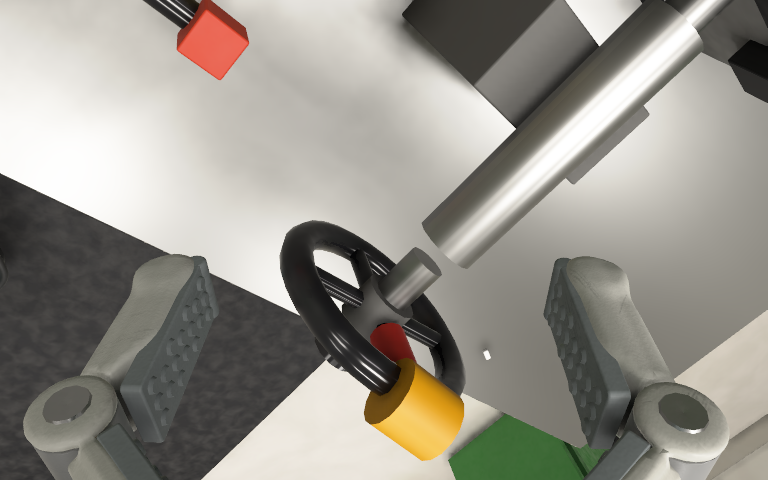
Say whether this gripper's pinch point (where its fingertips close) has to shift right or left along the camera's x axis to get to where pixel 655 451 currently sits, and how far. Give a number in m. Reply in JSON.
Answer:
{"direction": "right", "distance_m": 0.039}

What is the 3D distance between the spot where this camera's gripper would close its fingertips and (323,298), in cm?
27.6

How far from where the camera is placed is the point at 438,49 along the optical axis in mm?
453

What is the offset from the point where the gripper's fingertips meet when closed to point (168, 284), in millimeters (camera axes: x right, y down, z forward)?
(-40, 0, -13)

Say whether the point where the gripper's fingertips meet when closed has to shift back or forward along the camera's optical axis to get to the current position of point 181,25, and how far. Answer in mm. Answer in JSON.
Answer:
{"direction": "forward", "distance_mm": 271}

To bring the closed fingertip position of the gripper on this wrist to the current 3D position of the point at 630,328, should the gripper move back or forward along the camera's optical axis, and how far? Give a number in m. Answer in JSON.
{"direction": "back", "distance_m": 0.022}

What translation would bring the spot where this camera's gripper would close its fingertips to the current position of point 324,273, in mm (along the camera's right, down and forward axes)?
(-44, 17, 311)

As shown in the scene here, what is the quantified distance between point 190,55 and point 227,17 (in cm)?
3.9

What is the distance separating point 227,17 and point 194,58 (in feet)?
0.13

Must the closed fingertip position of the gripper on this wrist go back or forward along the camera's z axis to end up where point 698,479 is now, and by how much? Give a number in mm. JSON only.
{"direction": "back", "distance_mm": 37}

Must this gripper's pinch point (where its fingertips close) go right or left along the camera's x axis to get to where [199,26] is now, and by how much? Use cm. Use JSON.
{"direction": "left", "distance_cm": 12.0}

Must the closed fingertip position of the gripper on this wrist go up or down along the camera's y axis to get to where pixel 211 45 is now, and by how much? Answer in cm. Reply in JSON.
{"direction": "up", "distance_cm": 13.9}

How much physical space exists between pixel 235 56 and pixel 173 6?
0.165 feet

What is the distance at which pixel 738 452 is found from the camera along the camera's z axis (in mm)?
3341

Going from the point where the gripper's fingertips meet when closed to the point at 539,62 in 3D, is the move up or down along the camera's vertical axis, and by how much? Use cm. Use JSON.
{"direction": "up", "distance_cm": 13.3}

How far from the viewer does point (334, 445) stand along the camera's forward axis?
7.801 feet

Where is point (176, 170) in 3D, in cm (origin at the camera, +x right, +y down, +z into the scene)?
(-20.7, -6.9, 56.7)

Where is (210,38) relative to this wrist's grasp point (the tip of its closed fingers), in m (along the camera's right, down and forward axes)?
(-0.115, -0.143, 0.259)

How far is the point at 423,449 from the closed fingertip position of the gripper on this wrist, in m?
0.29

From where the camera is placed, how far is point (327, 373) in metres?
2.10
